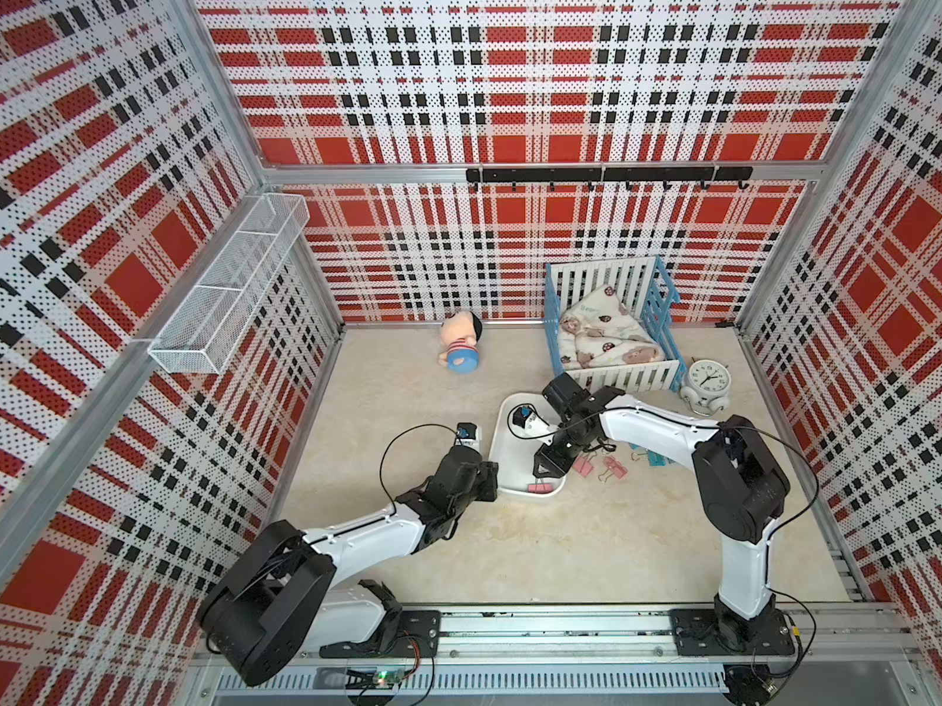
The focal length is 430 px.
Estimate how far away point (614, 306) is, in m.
1.16
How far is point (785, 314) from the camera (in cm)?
110.4
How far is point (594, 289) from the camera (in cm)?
114.5
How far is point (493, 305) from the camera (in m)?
1.26
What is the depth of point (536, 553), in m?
0.84
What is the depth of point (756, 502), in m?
0.51
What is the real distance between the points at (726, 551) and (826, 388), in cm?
57.2
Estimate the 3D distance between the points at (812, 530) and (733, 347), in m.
0.50
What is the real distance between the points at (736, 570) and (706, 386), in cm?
53.0
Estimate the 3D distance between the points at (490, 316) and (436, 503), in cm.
70.7
